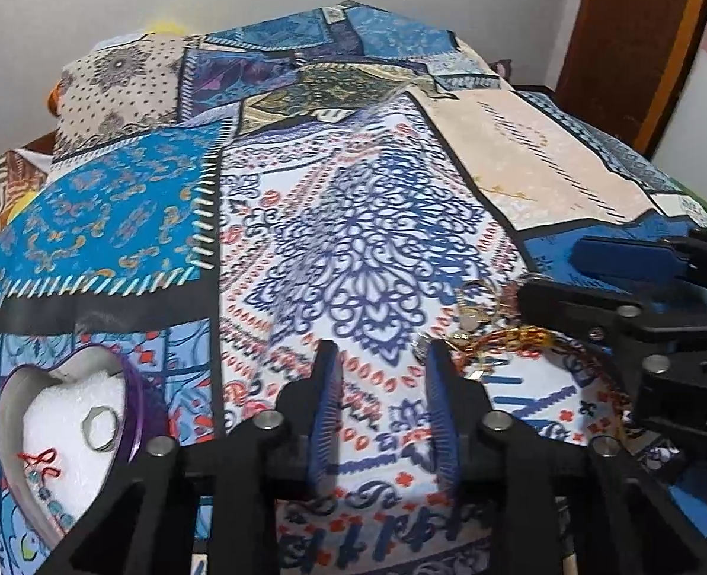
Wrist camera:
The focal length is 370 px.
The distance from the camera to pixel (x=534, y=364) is 12.1 cm.
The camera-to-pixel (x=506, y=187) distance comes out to 20.2 cm.
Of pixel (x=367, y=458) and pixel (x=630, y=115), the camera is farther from pixel (x=630, y=115).
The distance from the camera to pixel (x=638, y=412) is 6.6 cm.
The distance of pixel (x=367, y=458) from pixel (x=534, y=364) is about 6.9 cm.
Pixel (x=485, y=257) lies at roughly 15.9 cm from the camera.
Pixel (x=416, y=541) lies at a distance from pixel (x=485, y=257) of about 12.3 cm.
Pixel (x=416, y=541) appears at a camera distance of 8.1 cm.
